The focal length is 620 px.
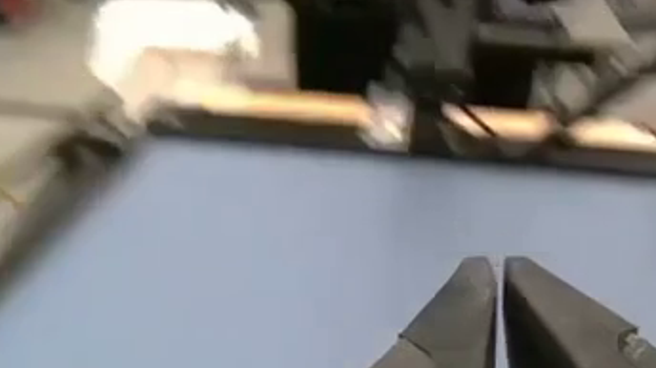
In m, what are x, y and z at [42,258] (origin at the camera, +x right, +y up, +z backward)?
(-0.261, -0.070, -0.629)

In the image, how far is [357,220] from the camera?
672mm

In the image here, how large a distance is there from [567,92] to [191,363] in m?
0.781

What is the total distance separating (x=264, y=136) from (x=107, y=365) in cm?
39.3

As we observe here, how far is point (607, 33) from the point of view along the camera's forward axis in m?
1.052

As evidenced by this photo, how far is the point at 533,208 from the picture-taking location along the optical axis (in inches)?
26.97

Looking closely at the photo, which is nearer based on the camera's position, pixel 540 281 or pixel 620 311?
pixel 540 281

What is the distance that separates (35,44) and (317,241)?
3.273m

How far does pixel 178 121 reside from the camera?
33.97 inches

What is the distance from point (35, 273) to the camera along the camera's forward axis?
0.610m

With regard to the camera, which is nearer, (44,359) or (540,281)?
(540,281)

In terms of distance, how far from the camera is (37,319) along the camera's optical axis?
1.829 feet

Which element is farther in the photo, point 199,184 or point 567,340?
point 199,184

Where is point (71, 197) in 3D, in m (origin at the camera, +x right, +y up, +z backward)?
(-0.267, -0.014, -0.713)

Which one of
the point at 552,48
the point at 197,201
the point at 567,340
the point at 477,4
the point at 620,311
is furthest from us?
the point at 552,48

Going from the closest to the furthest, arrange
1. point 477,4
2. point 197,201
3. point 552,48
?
point 477,4 → point 197,201 → point 552,48

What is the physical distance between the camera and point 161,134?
845 mm

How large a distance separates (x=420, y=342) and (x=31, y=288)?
1.928ft

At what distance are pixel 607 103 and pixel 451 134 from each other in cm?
20.5

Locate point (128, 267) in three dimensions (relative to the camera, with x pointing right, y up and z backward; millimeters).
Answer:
(-181, -78, -613)

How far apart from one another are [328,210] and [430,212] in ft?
0.365

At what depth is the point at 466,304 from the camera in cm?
8.4

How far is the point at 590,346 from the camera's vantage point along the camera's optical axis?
6.8 cm
